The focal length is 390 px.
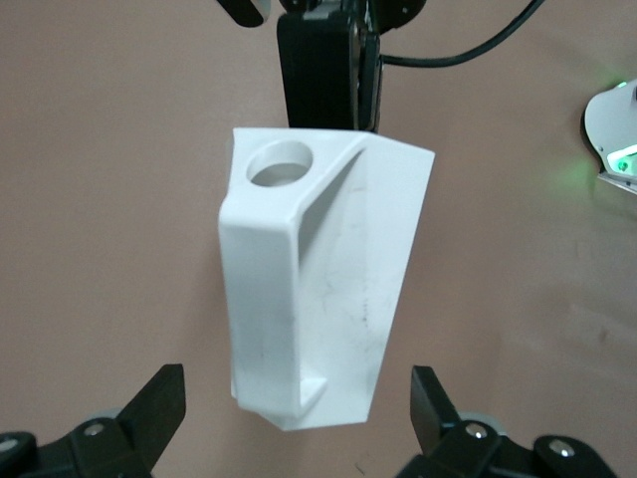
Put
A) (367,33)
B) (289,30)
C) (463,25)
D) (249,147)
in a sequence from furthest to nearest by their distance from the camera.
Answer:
(463,25)
(367,33)
(289,30)
(249,147)

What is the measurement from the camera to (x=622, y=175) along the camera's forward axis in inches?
26.09

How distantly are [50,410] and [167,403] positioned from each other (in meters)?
0.428

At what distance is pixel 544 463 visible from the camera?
92 millimetres

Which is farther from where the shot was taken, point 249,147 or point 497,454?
point 249,147

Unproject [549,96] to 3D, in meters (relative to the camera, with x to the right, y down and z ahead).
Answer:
(0.408, -0.263, 0.684)

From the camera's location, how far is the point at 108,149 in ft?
1.662

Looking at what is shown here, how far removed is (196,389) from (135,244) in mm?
201

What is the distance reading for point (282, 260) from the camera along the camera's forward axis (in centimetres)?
11.2

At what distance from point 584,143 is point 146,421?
2.639 ft

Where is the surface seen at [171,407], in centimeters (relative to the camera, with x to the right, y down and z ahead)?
(-5.4, 5.9, 13.8)

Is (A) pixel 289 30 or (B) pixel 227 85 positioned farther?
(B) pixel 227 85

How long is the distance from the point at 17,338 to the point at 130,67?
0.376 metres

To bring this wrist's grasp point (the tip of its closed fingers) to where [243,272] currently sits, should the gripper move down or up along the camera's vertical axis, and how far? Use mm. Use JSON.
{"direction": "up", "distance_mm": 53}

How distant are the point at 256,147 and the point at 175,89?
0.483 meters

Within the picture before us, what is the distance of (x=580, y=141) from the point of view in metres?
0.682

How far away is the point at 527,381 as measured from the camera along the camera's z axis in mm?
579

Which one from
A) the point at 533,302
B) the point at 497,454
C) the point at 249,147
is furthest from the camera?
the point at 533,302

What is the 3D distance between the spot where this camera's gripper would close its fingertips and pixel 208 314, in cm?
36.4

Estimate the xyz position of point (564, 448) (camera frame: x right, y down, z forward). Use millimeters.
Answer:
(60, 51, 95)

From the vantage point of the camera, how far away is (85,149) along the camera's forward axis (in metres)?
0.500

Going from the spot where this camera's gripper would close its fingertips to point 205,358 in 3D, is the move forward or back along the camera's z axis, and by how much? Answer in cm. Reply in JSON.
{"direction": "forward", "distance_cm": 32.6}

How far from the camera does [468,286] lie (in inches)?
23.02

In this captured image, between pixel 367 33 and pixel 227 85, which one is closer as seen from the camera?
pixel 367 33

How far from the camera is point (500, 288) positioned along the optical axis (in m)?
0.596

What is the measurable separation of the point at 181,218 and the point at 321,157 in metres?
0.429

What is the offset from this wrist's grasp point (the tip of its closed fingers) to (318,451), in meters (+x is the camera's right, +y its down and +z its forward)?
(0.007, 0.209, 0.334)
